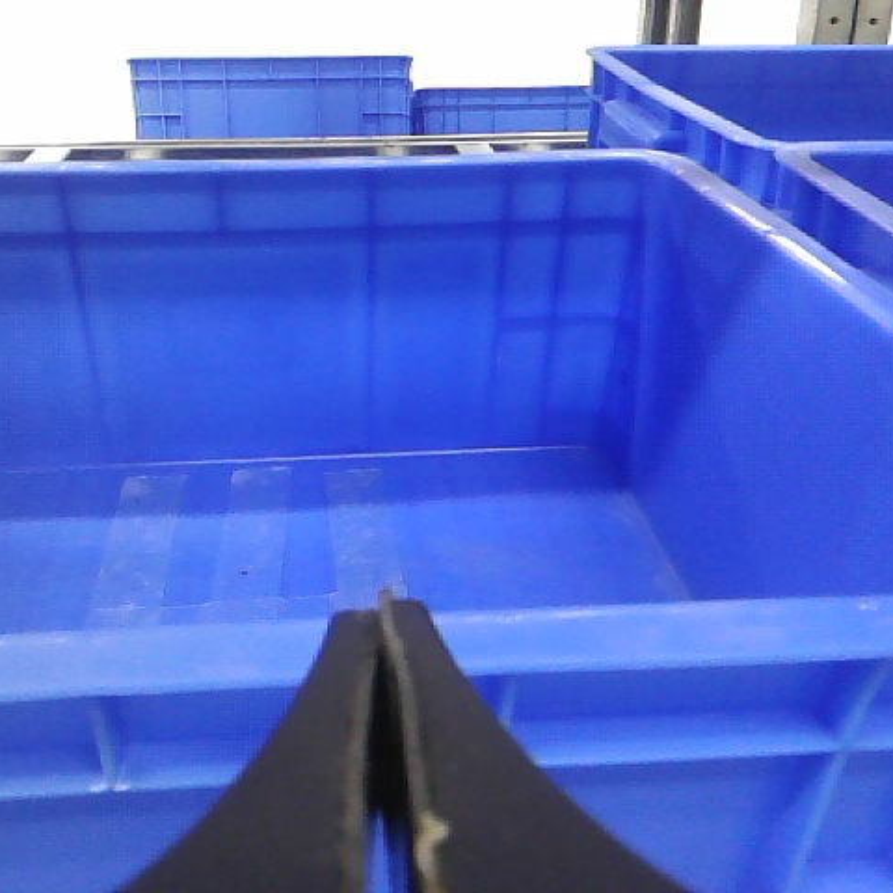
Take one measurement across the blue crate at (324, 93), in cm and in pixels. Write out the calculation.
Physical size ≈ 43.7 cm
Opposite edges: (135, 98), (410, 95)
Size in the image = sqrt((410 - 135)^2 + (98 - 95)^2) = 275 px
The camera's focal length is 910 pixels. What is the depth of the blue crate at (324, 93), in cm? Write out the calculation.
Depth = focal length * physical size / size in the image = 910 * 43.7 / 275 = 144.6 cm
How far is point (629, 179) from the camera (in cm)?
43.3
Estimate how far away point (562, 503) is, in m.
0.467
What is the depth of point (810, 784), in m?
0.182
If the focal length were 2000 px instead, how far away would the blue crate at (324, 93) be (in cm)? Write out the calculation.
Depth = focal length * physical size / size in the image = 2000 * 43.7 / 275 = 317.8 cm
